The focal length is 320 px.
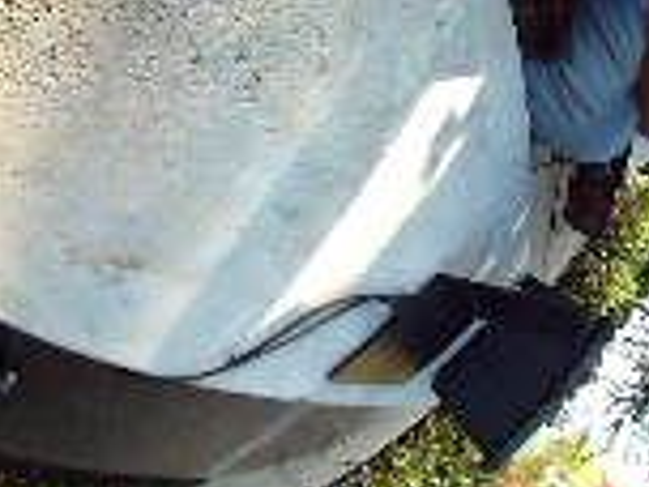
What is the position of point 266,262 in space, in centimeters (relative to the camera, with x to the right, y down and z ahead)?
(-5.4, 1.9, 30.1)

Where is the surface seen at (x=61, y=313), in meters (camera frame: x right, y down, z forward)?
(-0.220, 0.069, 0.222)

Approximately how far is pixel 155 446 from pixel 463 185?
1769 millimetres

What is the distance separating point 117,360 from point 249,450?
6.568 ft

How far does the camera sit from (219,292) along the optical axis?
294 mm

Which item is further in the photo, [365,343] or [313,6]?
[365,343]

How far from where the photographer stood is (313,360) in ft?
1.540

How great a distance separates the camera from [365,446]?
128.17 inches

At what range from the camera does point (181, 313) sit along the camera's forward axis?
286mm

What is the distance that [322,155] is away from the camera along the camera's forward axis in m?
0.261

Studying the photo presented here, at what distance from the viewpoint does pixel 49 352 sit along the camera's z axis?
2.560 ft

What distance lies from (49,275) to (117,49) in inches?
6.99

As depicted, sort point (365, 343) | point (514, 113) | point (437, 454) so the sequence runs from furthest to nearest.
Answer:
1. point (437, 454)
2. point (365, 343)
3. point (514, 113)

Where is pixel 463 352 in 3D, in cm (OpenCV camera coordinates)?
(39.4, 31.6, 87.6)

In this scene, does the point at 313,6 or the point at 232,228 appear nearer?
the point at 313,6

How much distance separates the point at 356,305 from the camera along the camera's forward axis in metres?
0.417

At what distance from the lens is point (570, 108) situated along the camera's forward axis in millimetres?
405

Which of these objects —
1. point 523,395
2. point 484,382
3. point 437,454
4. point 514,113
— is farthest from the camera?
point 437,454

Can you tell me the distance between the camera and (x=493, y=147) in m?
0.409

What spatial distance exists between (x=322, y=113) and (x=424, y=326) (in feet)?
1.516

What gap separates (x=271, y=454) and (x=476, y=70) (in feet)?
8.246

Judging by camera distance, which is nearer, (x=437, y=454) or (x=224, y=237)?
(x=224, y=237)

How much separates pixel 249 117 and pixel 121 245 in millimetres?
136
